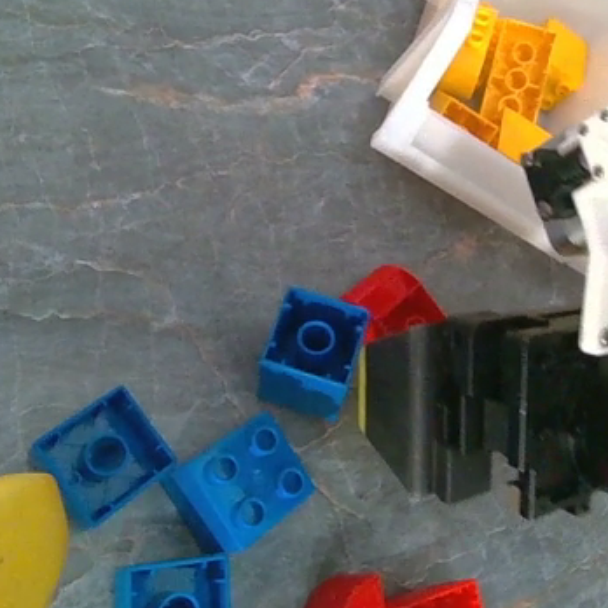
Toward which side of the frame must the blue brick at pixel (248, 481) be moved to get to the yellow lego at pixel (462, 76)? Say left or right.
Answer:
Right.
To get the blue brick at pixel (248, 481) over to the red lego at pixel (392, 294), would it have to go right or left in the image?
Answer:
Right.
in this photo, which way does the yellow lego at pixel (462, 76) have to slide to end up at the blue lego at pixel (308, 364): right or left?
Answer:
Left.
